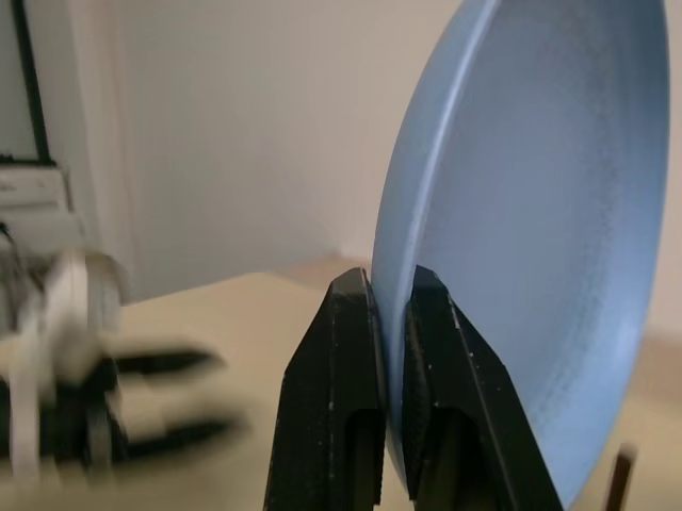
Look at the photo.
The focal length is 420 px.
Q: What's the range from the camera to the blue plate at (x=533, y=214), in centimeters?
A: 15.5 centimeters, roughly.
Q: How much distance separates the camera from the point at (x=422, y=349), in centimeters?
A: Depth: 6.5 centimeters.
Q: What is the distance between the point at (x=505, y=280) and the blue plate at (x=533, y=214), measured point to point, in centimeters?
A: 2.7 centimeters or so.
